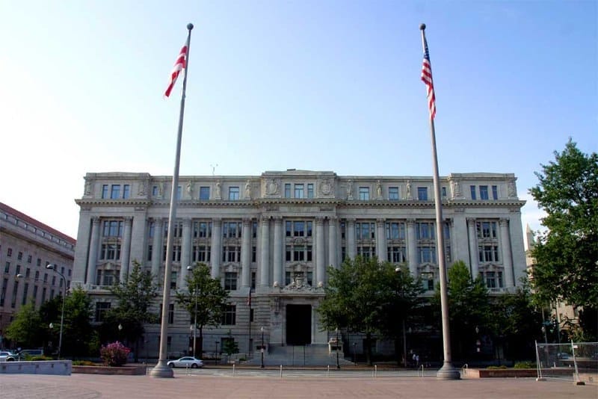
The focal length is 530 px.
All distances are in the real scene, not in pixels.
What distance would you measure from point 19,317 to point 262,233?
3358 cm

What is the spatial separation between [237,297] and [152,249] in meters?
14.7

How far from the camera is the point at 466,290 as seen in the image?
65.6 m

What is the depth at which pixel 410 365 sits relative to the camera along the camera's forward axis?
6016cm

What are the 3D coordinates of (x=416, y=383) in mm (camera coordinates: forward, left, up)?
(28562, -6405, -10024)

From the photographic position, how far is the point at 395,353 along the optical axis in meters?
71.4

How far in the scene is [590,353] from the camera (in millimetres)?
28922

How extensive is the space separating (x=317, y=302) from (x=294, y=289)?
3.60 metres

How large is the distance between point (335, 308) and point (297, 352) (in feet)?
31.2

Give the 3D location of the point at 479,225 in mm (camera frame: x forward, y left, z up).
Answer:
(78312, -26927, -3847)

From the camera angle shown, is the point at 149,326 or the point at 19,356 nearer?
the point at 19,356

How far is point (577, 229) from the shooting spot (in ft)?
130

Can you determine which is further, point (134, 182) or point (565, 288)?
point (134, 182)

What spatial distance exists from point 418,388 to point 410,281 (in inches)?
1593

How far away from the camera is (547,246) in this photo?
4106 cm

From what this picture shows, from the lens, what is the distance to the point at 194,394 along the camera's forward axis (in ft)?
69.9

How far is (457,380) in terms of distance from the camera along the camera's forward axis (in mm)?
30266

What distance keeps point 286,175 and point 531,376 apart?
158 feet

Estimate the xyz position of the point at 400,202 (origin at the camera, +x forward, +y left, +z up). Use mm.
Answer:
(77938, -15036, -499)

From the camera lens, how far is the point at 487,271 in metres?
76.8

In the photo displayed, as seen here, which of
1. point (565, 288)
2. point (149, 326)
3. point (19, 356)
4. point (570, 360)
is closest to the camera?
point (570, 360)

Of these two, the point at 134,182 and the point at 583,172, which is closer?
the point at 583,172

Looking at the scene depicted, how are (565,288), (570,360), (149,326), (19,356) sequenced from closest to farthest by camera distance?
(570,360) < (565,288) < (19,356) < (149,326)
